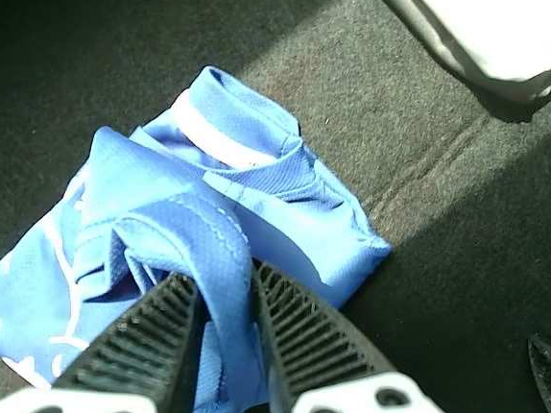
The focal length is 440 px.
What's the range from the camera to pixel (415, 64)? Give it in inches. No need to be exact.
roughly 8 inches
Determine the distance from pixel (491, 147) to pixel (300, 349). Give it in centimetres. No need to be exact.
roughly 16 centimetres
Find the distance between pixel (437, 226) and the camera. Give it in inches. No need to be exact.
roughly 8 inches
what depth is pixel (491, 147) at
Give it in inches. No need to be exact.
roughly 8 inches
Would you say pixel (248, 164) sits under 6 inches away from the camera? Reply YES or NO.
NO
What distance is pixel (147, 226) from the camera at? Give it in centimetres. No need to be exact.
roughly 12 centimetres
